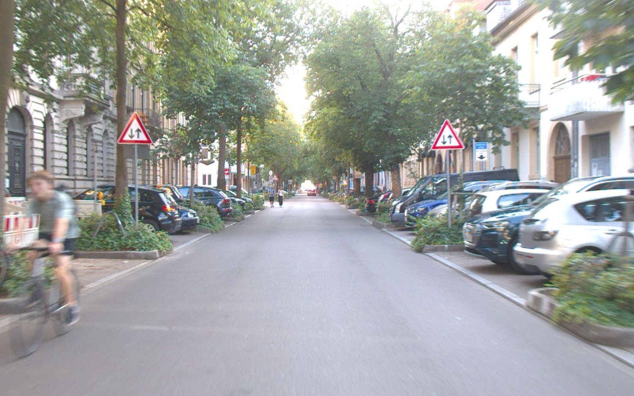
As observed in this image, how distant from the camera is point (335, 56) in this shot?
28.7 meters

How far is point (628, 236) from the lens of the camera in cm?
860

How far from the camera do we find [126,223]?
55.5ft

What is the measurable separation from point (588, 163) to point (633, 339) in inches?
755

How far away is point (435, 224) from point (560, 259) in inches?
307

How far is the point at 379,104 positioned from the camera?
29934 mm

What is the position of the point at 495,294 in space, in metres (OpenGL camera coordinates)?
(2.76, -1.42, -10.82)

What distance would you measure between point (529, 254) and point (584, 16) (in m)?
3.86

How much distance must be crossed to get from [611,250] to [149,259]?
1026 centimetres

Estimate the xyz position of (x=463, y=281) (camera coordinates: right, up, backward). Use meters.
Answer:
(2.57, -1.39, -12.26)

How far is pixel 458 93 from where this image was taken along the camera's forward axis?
19168 mm

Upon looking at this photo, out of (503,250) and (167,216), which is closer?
(503,250)

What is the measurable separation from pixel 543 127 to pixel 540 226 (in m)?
19.2

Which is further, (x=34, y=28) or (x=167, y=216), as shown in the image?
(x=167, y=216)

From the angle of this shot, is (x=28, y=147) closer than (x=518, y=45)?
Yes

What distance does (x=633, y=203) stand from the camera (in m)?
8.63

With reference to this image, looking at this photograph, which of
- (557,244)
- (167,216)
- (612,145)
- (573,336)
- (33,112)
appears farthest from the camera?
(33,112)

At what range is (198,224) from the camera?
79.9ft

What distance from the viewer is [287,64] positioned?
36.1 m

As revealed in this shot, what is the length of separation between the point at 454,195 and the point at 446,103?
2385 mm

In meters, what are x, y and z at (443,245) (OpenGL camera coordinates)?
(3.16, -1.13, -17.39)

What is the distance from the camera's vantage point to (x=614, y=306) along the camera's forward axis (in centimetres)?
747

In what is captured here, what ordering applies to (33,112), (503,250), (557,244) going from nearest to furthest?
1. (557,244)
2. (503,250)
3. (33,112)
